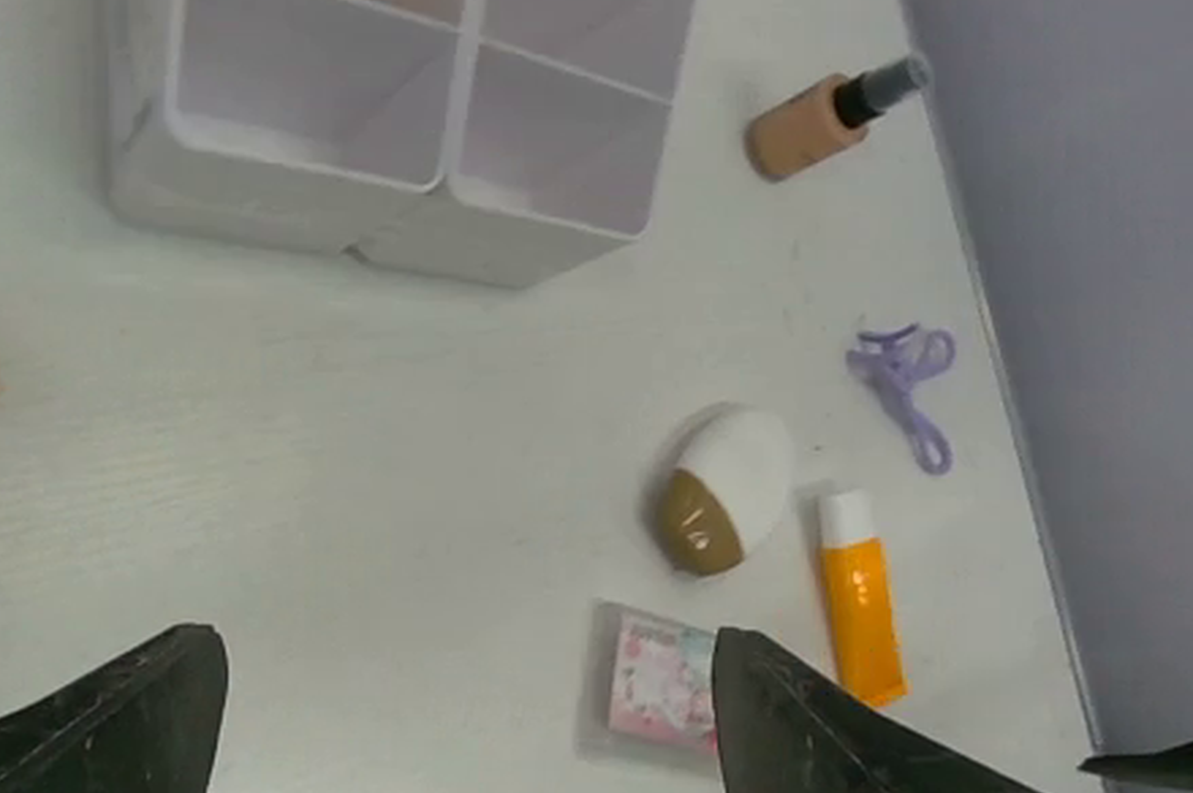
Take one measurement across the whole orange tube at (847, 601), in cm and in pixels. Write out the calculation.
Physical size: about 3.3 cm
Endpoints: (825, 605), (889, 594)
Size in pixels = sqrt((889 - 825)^2 + (605 - 594)^2) = 65 px
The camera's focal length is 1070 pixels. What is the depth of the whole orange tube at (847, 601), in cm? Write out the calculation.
Distance from the camera = focal length * physical size / size in pixels = 1070 * 3.3 / 65 = 54.3 cm
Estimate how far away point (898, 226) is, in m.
0.636
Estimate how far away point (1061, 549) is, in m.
0.745
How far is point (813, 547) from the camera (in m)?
0.557
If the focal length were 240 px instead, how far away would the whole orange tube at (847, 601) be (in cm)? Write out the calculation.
Distance from the camera = focal length * physical size / size in pixels = 240 * 3.3 / 65 = 12.2 cm
